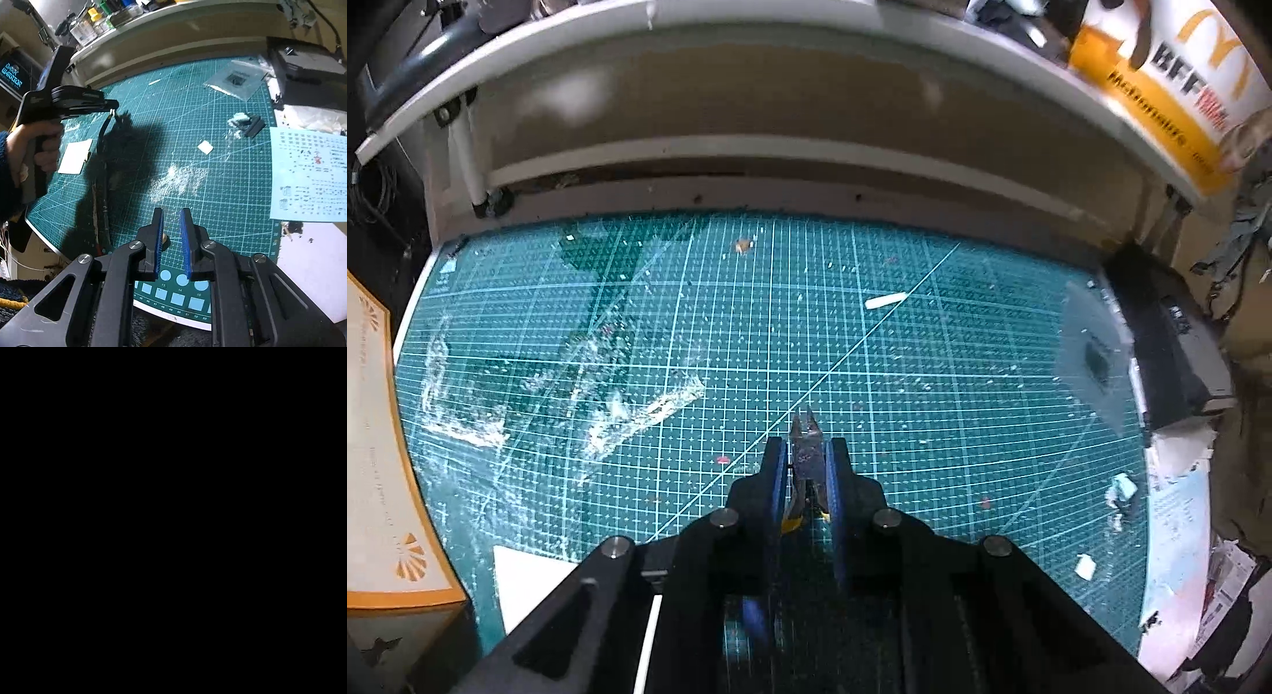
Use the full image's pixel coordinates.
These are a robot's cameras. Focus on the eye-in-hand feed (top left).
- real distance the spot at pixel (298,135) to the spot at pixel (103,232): 289 mm
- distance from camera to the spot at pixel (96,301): 51 mm
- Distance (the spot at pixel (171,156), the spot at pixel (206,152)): 47 mm
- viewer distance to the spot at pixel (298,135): 158 mm
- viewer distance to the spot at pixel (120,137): 274 mm
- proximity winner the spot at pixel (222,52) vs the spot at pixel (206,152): The spot at pixel (206,152)
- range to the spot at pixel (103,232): 207 mm
